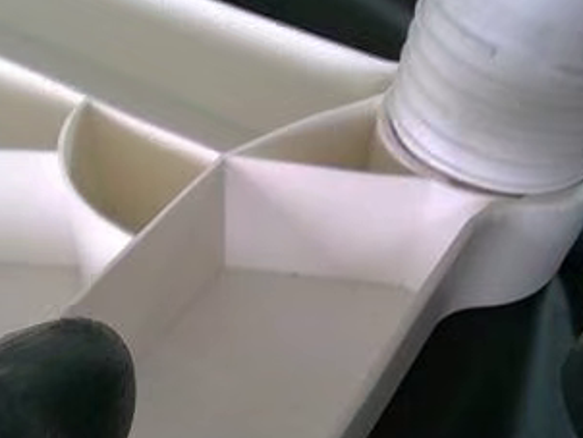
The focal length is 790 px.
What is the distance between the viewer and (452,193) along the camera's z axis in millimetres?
219

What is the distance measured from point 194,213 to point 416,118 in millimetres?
67

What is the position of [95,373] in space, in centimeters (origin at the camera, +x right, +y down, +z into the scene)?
(-2.2, 1.7, 8.7)

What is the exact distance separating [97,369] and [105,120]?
15.3 centimetres

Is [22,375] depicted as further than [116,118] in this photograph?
No

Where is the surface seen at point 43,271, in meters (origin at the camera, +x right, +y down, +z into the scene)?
(-0.073, 0.016, 0.231)

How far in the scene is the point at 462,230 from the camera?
221mm

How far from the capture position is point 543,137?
8.30 inches

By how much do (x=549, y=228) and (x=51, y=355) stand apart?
0.178 m

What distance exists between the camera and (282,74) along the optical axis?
0.275 metres

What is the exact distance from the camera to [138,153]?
0.752 feet

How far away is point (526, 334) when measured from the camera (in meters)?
0.241

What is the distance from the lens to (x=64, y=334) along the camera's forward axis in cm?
8.8

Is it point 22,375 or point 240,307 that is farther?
point 240,307

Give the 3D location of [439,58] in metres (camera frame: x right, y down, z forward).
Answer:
(0.038, -0.041, 0.209)

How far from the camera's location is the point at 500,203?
220 millimetres

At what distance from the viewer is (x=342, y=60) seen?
0.262 metres

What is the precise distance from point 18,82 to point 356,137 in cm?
10.4

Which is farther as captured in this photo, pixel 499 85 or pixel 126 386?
pixel 499 85

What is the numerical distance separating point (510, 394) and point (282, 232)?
8.2 cm

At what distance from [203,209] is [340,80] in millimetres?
76
